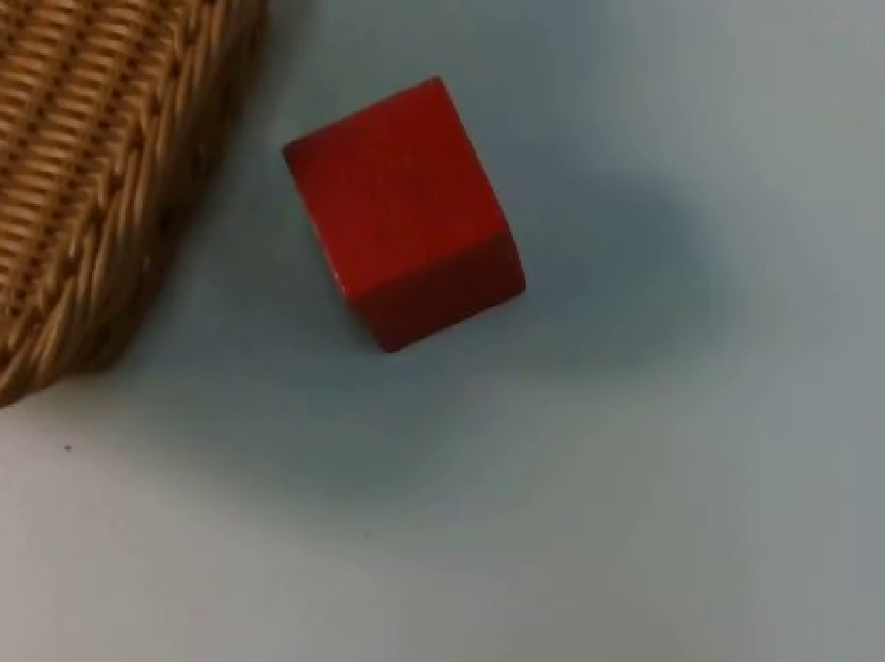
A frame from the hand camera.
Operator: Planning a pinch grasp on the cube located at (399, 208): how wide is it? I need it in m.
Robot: ~0.048 m
